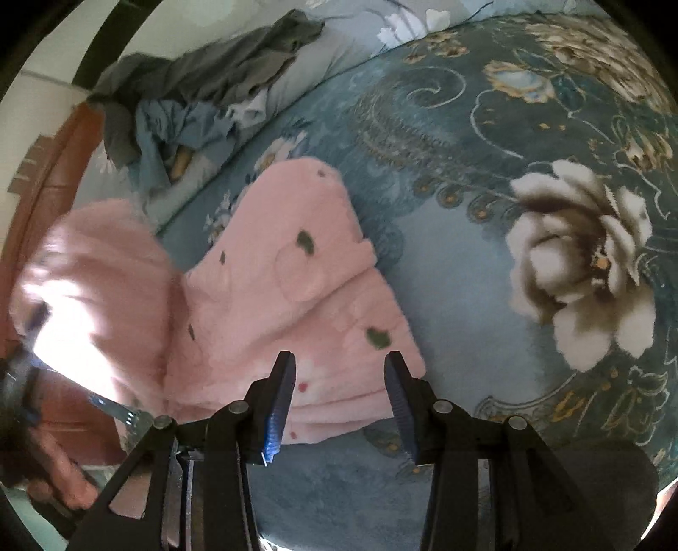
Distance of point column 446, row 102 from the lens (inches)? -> 7.9 in.
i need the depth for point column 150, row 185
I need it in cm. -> 37.6 cm.
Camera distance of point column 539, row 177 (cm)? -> 14.8 cm.
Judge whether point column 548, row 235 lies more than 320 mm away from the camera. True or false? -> False.
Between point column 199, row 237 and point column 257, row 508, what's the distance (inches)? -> 17.5 in.
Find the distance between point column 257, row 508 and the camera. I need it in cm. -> 25.0 cm.
